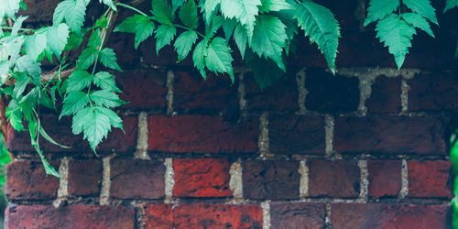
Could you tell me whether the green leaf at (269, 38) would fit into a gap 0.03 m wide?
A: Yes B: No
B: No

How much does the red brick at (201, 135) measure along its longest side?
A: 0.060 m B: 0.389 m C: 0.208 m D: 0.112 m
C: 0.208 m

Please report the distance between the lens and the red brick at (201, 135).
A: 1.135 m B: 0.122 m C: 0.540 m D: 0.257 m
A: 1.135 m

Please, the length of the dark red brick at (389, 135)?
A: 0.055 m B: 0.086 m C: 0.135 m D: 0.210 m
D: 0.210 m

